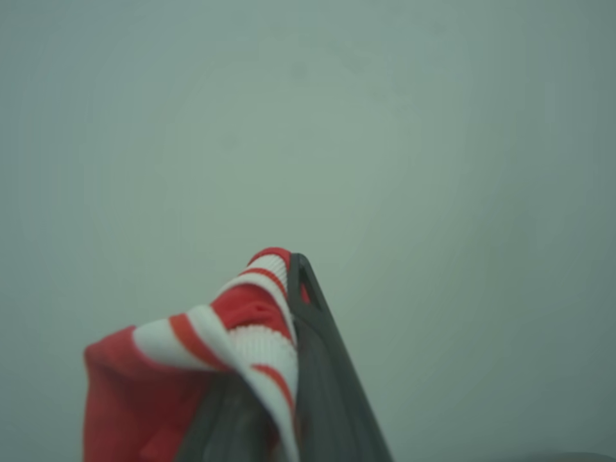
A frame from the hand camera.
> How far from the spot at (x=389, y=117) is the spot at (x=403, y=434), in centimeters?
The distance is about 65.0 cm.
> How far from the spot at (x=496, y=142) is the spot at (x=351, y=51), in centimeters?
The distance is about 34.6 cm.
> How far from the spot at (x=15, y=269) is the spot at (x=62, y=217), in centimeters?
The distance is about 11.3 cm.
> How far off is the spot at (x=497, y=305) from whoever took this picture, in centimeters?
Approximately 67.8 cm.
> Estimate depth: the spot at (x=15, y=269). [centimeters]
Its depth is about 47.2 cm.
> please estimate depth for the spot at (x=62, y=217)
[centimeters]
The camera is 48.7 cm from the spot at (x=62, y=217).
